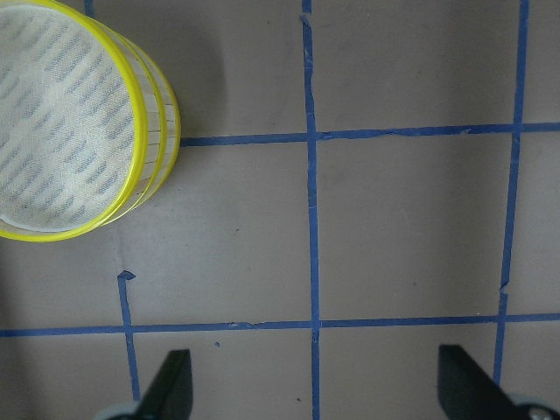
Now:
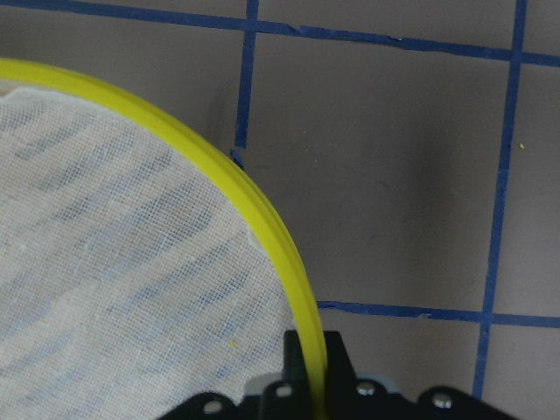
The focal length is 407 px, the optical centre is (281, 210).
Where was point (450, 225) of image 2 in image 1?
[482, 54]
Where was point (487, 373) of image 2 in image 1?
[521, 173]
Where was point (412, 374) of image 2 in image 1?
[459, 179]
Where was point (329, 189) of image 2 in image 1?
[381, 37]
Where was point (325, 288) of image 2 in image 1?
[384, 118]
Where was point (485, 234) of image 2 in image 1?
[512, 58]
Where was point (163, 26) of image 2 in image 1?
out of view
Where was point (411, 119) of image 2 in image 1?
out of view
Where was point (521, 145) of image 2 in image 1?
out of view
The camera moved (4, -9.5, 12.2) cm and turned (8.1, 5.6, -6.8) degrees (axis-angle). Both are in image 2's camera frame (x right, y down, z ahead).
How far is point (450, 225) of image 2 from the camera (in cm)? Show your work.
Same point in image 1: (482, 54)
Lens distortion: small
With the camera's turn undone = (482, 54) rotated by (-8.1, -5.6, 6.8) degrees = (440, 142)
Shift in y = 142 - 225 = -83 px
Pixels from centre = 142 - 210 = -68 px
Depth = (focal length * move down - pixels from centre * move ahead) / shift = (407 * (-9.5) - (-68) * 12.2) / (-83) = (-3866.5 - (-829.6)) / (-83) = -3036.9 / (-83) = 36.6 cm
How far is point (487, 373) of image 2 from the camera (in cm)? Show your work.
Same point in image 1: (521, 173)
Lens distortion: small
With the camera's turn undone = (521, 173) rotated by (-8.1, -5.6, 6.8) degrees = (470, 256)
Shift in y = 256 - 373 = -117 px
Pixels from centre = 256 - 210 = 46 px
Depth = (focal length * move down - pixels from centre * move ahead) / shift = (407 * (-9.5) - 46 * 12.2) / (-117) = (-3866.5 - 561.2) / (-117) = -4427.7 / (-117) = 37.8 cm
